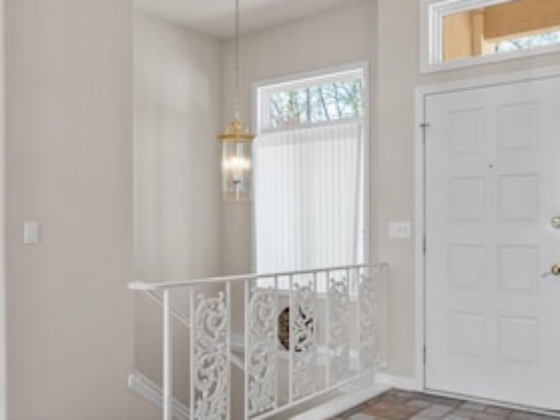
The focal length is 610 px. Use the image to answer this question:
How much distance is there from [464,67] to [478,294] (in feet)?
5.07

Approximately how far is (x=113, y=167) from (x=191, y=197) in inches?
91.2

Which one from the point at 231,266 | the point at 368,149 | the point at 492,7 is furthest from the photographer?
the point at 231,266

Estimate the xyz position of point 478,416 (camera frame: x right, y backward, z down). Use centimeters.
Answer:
(124, -374, 129)

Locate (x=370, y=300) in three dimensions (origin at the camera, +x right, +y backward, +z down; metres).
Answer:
(0.66, -4.40, 0.66)

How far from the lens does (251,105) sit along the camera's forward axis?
640 cm

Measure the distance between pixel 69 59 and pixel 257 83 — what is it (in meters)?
2.79

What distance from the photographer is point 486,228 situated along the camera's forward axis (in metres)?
4.07

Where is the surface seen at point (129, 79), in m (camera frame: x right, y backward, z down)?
(-0.99, -4.10, -0.85)

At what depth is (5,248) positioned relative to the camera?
3382 mm

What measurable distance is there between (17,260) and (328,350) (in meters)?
2.03

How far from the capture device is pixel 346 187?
558cm

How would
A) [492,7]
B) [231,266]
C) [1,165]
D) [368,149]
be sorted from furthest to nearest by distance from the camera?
[231,266], [368,149], [492,7], [1,165]

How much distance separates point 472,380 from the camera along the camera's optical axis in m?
4.08

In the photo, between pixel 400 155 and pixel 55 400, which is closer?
pixel 55 400

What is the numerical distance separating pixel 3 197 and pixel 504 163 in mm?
3070

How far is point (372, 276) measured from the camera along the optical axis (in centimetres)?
444

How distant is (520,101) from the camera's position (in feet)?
13.0

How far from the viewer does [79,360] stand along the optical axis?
3730 millimetres

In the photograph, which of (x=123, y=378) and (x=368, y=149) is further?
(x=368, y=149)

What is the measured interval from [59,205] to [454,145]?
2.61 metres

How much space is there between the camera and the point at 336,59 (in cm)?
575

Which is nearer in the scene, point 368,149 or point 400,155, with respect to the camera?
point 400,155
